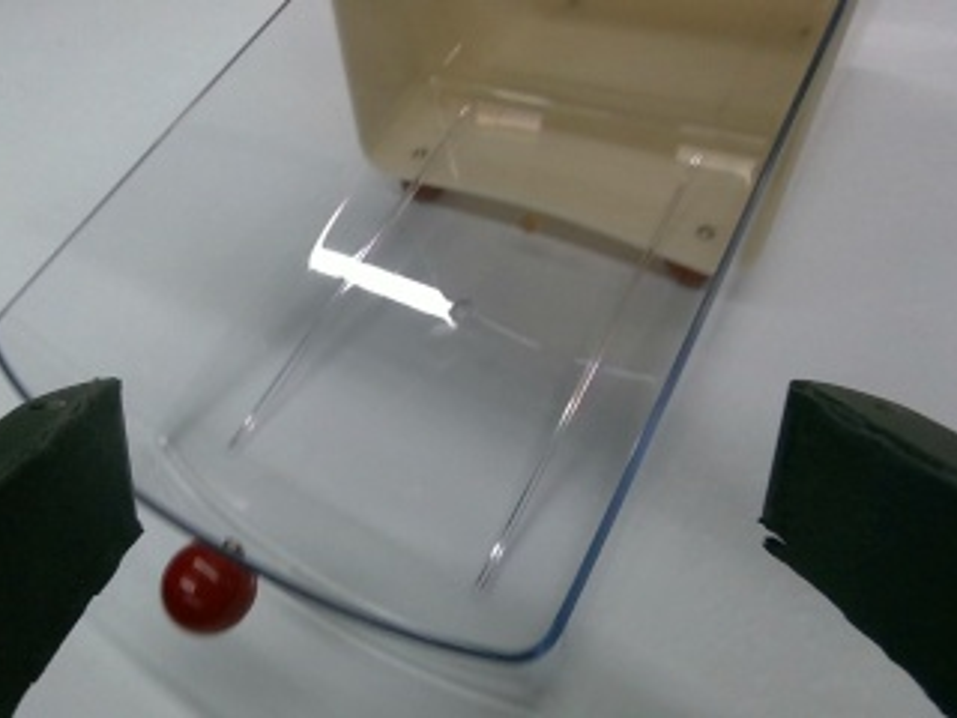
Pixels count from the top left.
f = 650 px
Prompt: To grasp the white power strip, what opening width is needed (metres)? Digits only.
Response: not found

Prompt: Locate a knob with one point.
Response: x=207, y=584

Prompt: Where in the image can you see the drawer?
Response: x=405, y=390

